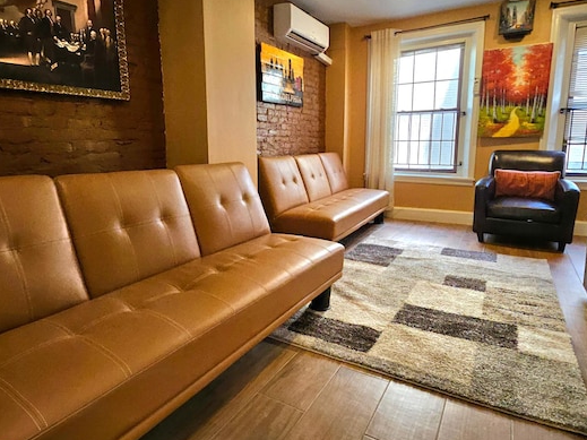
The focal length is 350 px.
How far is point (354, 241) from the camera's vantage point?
3541 millimetres

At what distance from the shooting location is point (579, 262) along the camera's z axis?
2811 millimetres

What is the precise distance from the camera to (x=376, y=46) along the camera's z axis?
4.13m

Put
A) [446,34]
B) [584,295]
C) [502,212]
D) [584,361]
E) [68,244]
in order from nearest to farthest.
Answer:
[68,244] → [584,361] → [584,295] → [502,212] → [446,34]

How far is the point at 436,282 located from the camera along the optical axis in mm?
2492

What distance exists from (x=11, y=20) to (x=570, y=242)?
421 centimetres

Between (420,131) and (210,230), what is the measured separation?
3.39 m

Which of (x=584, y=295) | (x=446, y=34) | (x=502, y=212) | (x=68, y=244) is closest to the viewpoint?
(x=68, y=244)

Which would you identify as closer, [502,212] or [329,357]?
[329,357]

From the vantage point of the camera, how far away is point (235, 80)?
8.14 ft

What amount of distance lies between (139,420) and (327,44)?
4018 mm

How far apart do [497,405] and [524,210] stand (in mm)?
2309

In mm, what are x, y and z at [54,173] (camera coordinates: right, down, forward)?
(-1283, -255, 1912)

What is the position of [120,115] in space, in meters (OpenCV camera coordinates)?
(-1.07, -0.65, 2.16)

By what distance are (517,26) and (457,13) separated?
2.15 ft

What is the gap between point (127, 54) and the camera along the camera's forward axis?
215 cm

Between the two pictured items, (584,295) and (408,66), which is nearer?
(584,295)

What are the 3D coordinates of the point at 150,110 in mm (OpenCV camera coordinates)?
(-960, -746, 2352)

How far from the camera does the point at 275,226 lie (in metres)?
2.92

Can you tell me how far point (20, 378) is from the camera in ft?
2.83

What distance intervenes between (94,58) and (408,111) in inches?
140

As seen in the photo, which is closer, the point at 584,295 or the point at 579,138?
the point at 584,295

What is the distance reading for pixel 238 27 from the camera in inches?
96.0
